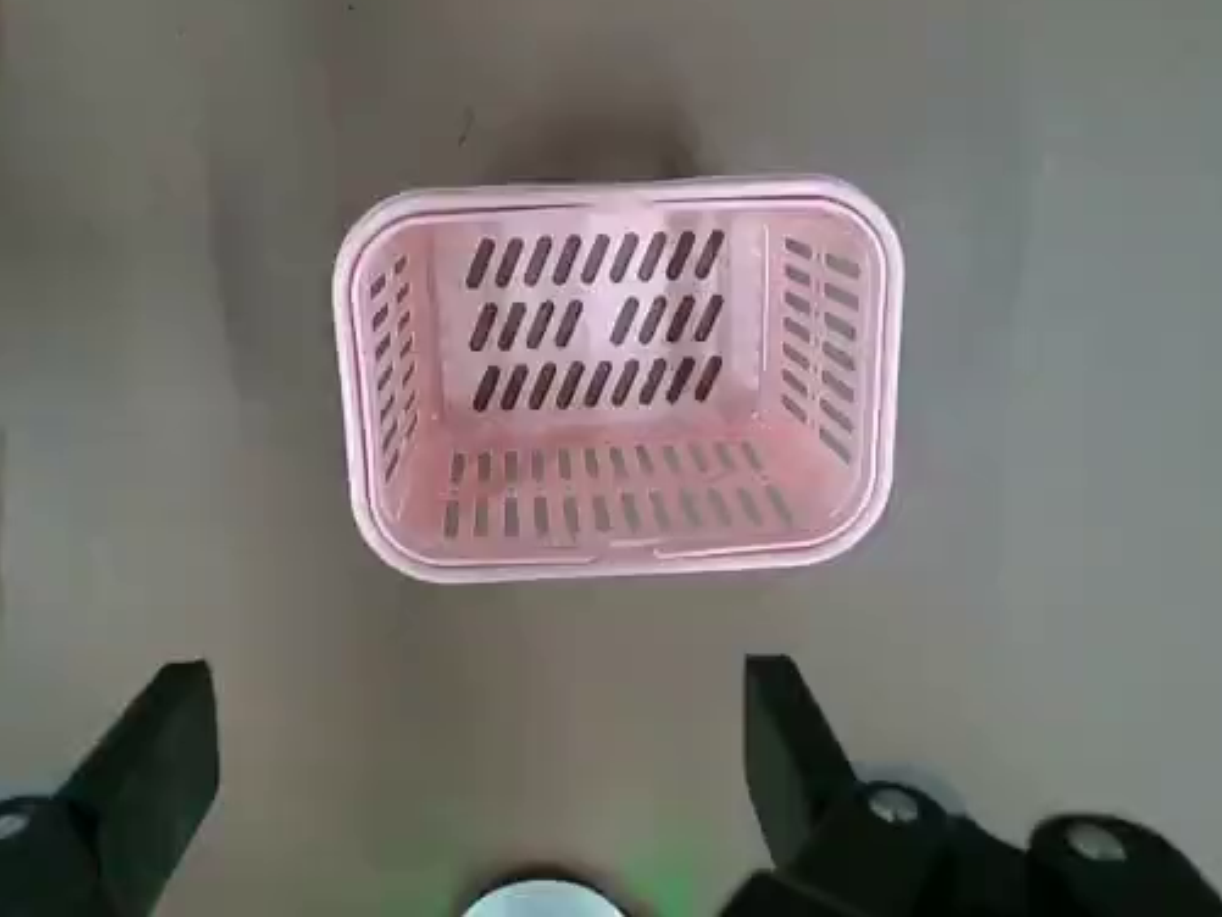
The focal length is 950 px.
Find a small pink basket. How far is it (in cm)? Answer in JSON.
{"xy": [611, 379], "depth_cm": 62.1}
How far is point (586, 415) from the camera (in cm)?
62.7
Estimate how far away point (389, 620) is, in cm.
65.9
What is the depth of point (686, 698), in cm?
67.8
